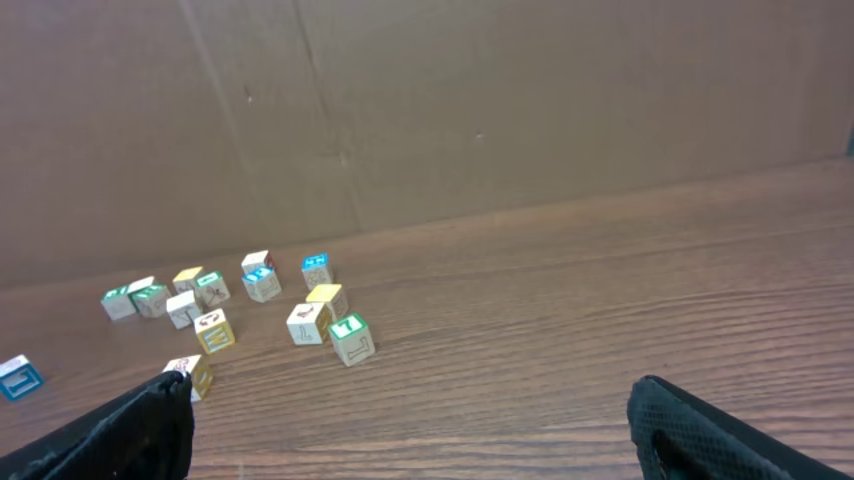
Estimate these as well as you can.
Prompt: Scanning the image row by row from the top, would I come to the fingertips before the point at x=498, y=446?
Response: Yes

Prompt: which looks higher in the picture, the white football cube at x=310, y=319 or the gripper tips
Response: The white football cube at x=310, y=319

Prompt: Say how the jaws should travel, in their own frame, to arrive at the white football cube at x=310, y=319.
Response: 11.0 centimeters to the left, 17.2 centimeters down and 27.3 centimeters forward

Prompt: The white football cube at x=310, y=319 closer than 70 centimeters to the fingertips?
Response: Yes

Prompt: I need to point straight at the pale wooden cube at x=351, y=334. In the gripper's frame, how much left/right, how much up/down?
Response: 6.5 centimeters to the left and 16.4 centimeters down

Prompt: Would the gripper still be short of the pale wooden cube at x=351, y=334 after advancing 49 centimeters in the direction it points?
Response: No

